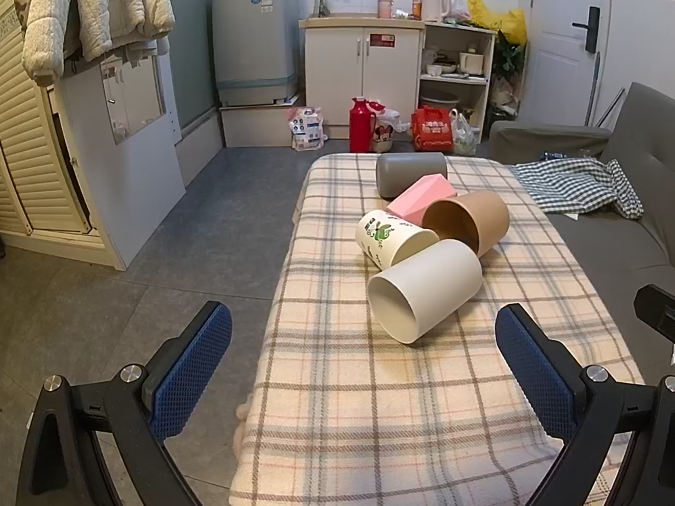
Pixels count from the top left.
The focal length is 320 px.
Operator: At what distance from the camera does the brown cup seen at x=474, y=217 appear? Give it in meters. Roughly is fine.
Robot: About 0.33 meters.
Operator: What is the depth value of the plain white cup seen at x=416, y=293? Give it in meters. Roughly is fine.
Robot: That's 0.26 meters.
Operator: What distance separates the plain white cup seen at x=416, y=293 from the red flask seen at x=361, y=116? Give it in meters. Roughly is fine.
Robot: The distance is about 1.54 meters.
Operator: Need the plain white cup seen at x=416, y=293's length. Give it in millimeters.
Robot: That's around 116 millimeters.
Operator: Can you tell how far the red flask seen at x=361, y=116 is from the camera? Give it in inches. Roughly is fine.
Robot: The camera is 66 inches from the red flask seen at x=361, y=116.
